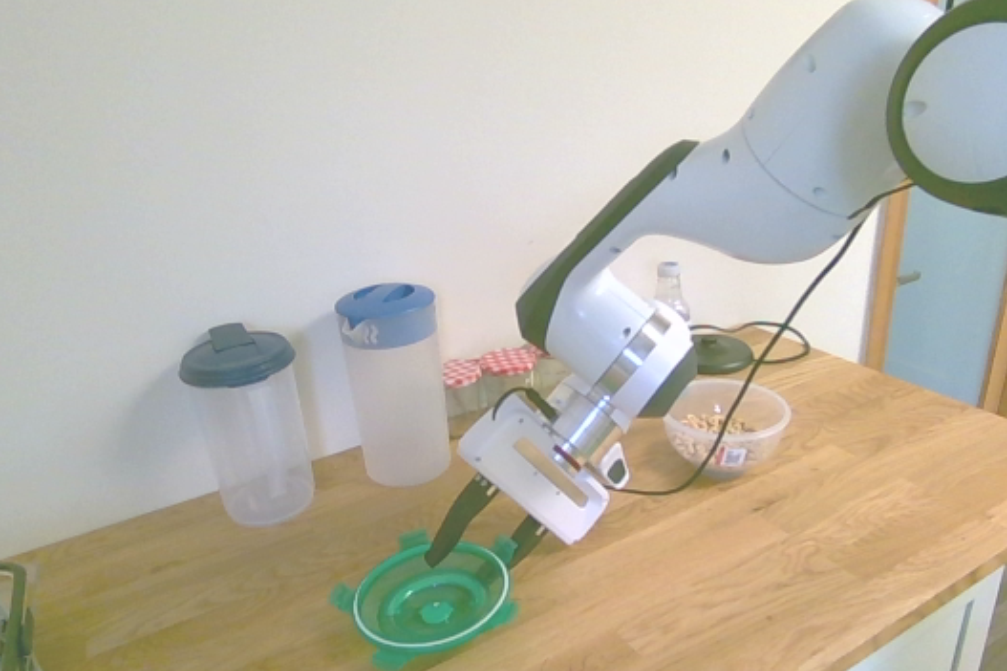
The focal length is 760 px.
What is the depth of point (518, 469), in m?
0.748
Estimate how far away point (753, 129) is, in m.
0.502
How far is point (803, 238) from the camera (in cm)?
51.2
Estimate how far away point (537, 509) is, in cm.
78.1
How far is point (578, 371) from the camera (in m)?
0.709
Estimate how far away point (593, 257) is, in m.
0.639
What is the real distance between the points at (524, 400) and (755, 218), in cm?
30.6
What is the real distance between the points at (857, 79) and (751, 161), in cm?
8.0
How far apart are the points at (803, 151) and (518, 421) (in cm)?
36.2
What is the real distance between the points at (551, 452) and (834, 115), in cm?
42.0
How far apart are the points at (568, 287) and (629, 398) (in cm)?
11.6
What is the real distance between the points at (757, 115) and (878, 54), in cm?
8.5
